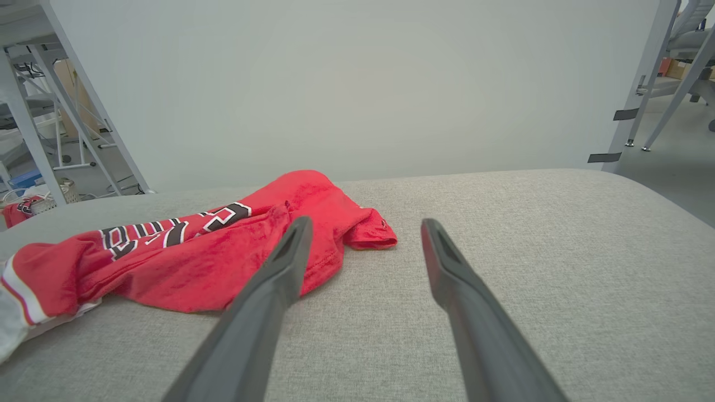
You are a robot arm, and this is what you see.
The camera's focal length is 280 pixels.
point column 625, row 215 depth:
29.8 centimeters
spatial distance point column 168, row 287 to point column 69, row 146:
306.6 centimeters
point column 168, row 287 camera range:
24.2 centimeters
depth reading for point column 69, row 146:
222.6 centimeters
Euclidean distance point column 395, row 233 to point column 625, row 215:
26.1 centimeters
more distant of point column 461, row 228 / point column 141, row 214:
point column 141, row 214
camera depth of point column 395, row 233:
30.0 centimeters
